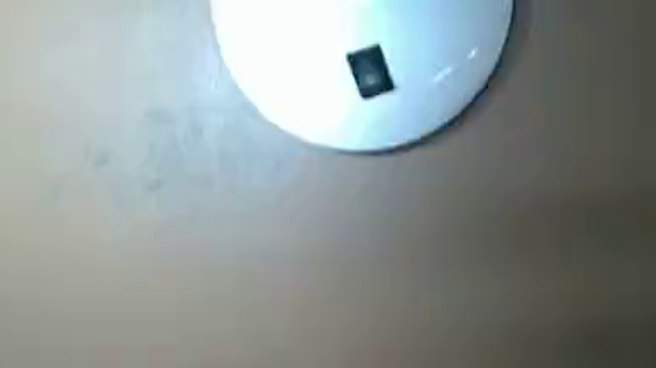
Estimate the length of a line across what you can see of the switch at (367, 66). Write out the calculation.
True size ≈ 1.9 cm
Endpoints: (362, 50), (378, 93)
Size in the image = sqrt((378 - 362)^2 + (93 - 50)^2) = 46 px
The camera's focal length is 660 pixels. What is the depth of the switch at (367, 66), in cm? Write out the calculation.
Distance = focal length * true size / size in the image = 660 * 1.9 / 46 = 27.3 cm
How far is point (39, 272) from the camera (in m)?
0.352
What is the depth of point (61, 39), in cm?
32.8
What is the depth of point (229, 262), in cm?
33.7
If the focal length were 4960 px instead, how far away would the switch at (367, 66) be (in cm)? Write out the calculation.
Distance = focal length * true size / size in the image = 4960 * 1.9 / 46 = 204.9 cm
